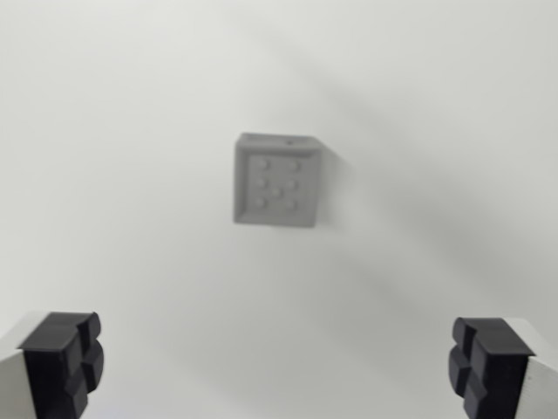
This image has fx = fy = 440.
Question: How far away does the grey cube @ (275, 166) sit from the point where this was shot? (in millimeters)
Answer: 279 mm, roughly.

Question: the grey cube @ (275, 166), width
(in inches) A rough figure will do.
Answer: About 2 in, judging by the image.

